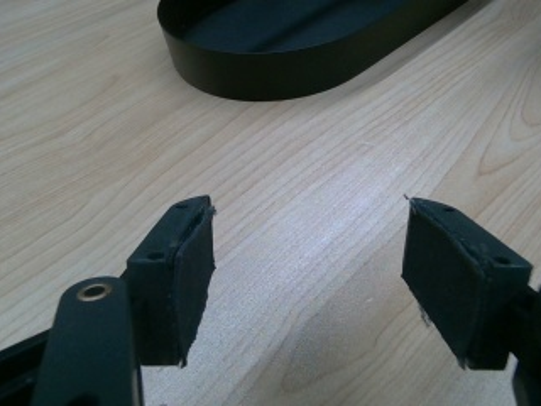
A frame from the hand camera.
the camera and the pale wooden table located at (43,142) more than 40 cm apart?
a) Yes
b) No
b
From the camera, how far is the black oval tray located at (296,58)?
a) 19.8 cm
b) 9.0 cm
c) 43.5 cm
a
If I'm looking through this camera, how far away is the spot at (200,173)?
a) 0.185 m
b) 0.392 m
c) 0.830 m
a
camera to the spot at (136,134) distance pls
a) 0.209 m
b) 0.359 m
a
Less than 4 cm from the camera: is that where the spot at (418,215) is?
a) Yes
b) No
b
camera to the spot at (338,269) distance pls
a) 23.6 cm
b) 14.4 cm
b
